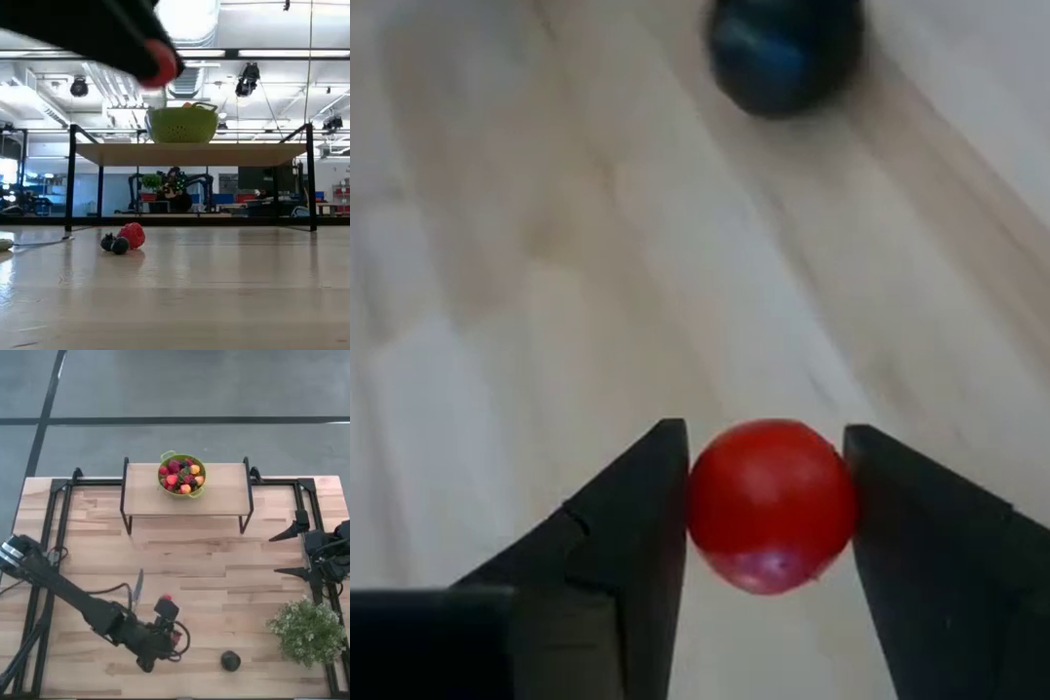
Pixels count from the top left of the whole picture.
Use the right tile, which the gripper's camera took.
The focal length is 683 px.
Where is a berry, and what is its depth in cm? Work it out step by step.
Location: (767, 505)
Opposite edges: (709, 443), (831, 565)
Span in the image = √((831 − 709)² + (565 − 443)²) = 173 px
True span ≈ 2.3 cm
Depth = focal length × true span / span in the image = 683 × 2.3 / 173 = 9.1 cm
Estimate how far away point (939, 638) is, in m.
0.072
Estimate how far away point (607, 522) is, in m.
0.071
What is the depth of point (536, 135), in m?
0.302
